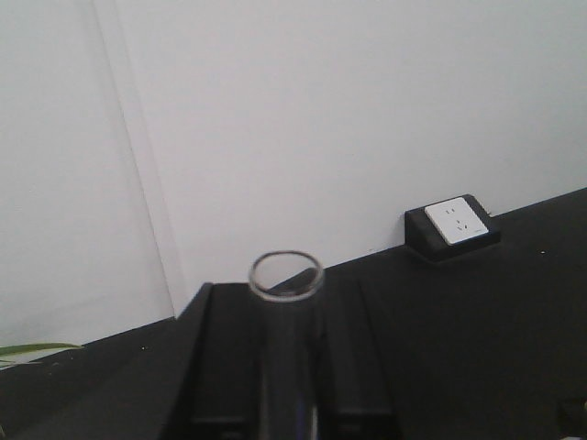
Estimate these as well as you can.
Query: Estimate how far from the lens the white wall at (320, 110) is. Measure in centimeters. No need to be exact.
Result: 73 centimeters
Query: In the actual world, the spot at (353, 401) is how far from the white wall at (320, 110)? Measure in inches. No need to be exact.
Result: 27 inches
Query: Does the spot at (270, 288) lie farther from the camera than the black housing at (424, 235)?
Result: no
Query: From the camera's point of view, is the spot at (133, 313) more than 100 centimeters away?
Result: no
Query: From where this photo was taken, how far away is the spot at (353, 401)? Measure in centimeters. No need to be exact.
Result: 8 centimeters
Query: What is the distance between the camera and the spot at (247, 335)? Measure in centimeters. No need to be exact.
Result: 10 centimeters
